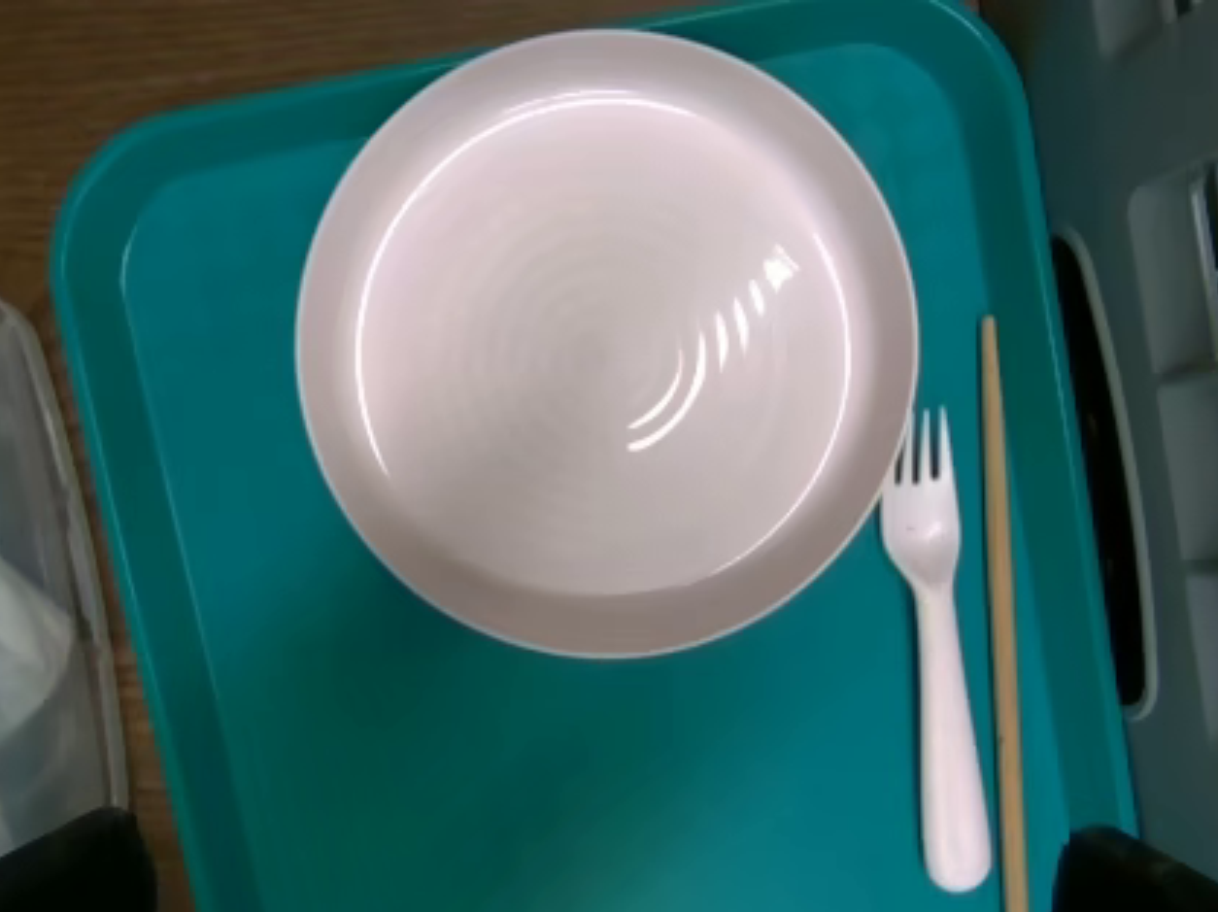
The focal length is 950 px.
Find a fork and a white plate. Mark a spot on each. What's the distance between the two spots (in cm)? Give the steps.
Fork: at (916, 496), depth ≈ 30.2 cm
White plate: at (607, 295), depth ≈ 29.6 cm
Offset across the image ≈ 11.7 cm
Depth offset = 30.2 − 29.6 = 0.6 cm
Distance = √(offset across the image² + depth offset²) = √(11.7² + 0.6²) = 11.7 cm
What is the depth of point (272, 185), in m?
0.296
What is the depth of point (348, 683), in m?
0.311
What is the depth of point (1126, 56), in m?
0.243
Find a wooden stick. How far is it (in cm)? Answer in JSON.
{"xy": [1015, 869], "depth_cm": 31.5}
